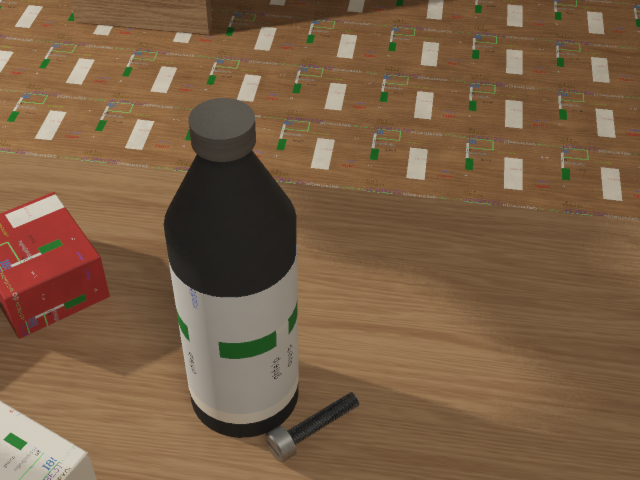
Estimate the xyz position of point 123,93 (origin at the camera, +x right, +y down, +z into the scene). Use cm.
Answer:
(-38.3, -28.6, 183.3)

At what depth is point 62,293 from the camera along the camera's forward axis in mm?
600

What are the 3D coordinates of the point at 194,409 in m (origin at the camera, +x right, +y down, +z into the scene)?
(-0.075, 0.102, 0.564)

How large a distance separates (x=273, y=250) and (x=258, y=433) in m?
0.149

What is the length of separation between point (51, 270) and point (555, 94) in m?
1.435

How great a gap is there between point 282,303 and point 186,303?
0.049 m

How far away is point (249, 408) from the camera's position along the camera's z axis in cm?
53.3

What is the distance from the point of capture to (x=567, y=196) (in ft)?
5.383

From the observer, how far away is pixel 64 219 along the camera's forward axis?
0.622 meters

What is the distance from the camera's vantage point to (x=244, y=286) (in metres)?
0.458

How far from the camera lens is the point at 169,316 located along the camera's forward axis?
2.027 ft

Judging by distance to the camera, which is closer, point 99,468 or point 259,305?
point 259,305

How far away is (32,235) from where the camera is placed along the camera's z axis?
0.612m

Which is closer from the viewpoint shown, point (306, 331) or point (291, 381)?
point (291, 381)

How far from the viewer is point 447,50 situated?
1943mm

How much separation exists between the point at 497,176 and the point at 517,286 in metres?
1.062

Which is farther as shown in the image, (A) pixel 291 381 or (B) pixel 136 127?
(B) pixel 136 127
